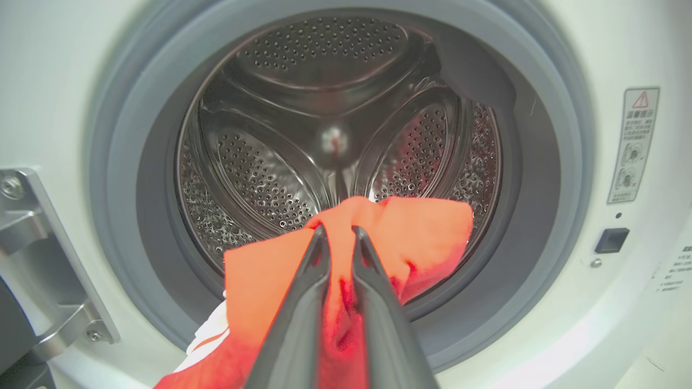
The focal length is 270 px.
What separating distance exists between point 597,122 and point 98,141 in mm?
277

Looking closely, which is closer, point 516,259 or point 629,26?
point 629,26

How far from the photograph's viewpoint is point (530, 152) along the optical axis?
0.557 feet

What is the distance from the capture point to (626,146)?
155mm

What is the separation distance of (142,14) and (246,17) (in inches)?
1.81

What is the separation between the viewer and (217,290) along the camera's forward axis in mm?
235

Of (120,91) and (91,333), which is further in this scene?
(91,333)

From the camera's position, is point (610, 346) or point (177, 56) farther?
point (610, 346)

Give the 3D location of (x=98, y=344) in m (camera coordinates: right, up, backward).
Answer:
(-0.187, -0.117, -0.189)

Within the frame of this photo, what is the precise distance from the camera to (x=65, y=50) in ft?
0.376

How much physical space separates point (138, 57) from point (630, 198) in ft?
0.994

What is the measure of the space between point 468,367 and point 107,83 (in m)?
0.331

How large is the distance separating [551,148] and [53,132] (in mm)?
275

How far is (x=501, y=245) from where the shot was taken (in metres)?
0.212

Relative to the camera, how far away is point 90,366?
191 millimetres

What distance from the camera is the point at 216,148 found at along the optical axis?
0.465 metres

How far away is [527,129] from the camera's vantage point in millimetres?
164

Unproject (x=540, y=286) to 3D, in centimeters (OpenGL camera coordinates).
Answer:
(14.7, -7.3, -19.6)

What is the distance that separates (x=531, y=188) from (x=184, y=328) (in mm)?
272

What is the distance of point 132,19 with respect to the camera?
0.113m

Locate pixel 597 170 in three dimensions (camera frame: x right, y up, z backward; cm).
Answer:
(15.9, 1.2, -16.2)
